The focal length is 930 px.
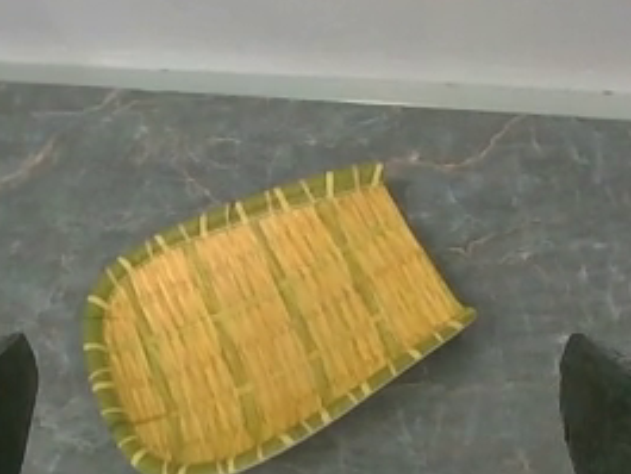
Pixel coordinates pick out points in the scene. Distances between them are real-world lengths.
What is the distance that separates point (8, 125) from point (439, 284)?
0.381m

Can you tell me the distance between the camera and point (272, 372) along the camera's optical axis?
0.545m

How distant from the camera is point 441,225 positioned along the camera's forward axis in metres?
0.587

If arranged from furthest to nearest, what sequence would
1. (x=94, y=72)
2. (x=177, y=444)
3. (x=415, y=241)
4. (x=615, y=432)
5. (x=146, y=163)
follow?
(x=94, y=72), (x=146, y=163), (x=415, y=241), (x=177, y=444), (x=615, y=432)

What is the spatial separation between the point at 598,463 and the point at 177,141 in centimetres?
56.7

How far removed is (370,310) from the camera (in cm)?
54.2

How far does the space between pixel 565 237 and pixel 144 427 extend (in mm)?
272

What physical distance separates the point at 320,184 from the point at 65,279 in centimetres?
18.7

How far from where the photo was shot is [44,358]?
0.595 metres

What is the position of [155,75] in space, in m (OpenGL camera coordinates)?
(-0.123, 0.125, -0.716)

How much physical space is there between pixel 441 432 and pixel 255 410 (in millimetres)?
105

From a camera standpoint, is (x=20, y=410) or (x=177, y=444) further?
(x=177, y=444)

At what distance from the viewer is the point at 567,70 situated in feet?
2.030

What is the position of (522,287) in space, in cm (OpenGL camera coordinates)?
(12.2, -2.9, -55.1)

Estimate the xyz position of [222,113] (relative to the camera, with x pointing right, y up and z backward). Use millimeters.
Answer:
(-68, 90, -679)

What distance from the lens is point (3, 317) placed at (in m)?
0.620

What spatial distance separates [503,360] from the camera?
20.82 inches

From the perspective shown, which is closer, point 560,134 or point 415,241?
point 415,241

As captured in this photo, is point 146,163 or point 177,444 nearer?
point 177,444

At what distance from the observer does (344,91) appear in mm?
666

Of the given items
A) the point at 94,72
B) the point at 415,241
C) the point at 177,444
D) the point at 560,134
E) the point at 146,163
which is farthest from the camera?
the point at 94,72

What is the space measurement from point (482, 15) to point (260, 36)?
163 mm

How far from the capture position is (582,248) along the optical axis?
556 mm
